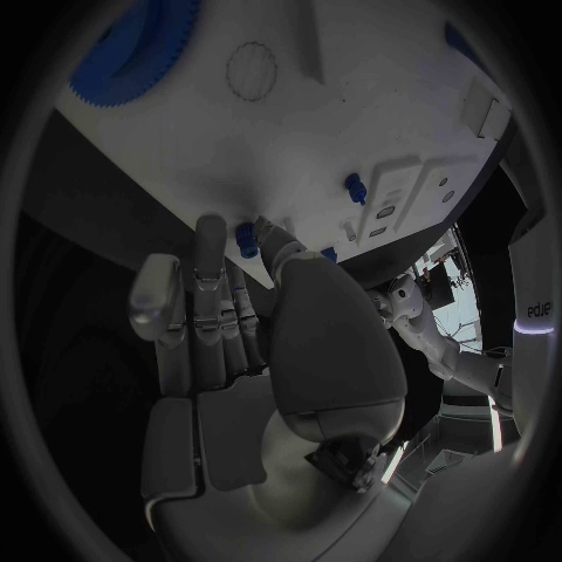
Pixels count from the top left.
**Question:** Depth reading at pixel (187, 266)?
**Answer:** 17.0 centimeters

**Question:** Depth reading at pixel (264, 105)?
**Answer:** 6.1 centimeters

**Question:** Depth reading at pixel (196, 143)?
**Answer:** 6.7 centimeters

